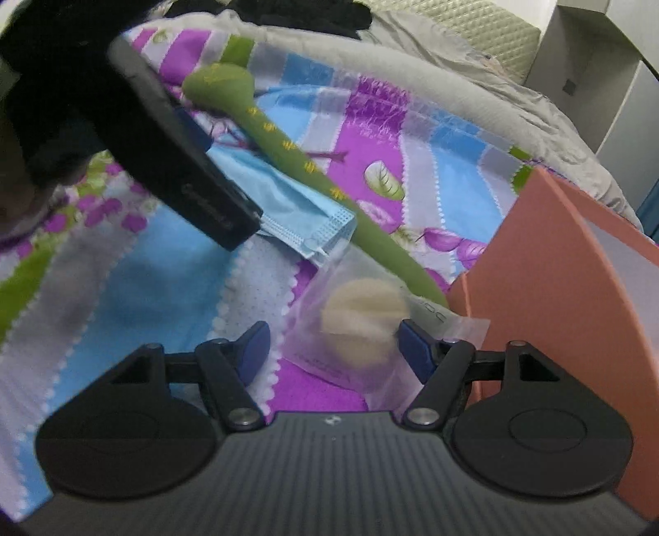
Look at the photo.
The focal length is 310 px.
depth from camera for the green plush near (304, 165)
24.3 cm.
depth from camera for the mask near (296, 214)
19.4 cm.
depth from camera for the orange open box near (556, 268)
10.2 cm.
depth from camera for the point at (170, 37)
35.9 cm.
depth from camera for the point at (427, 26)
69.1 cm.
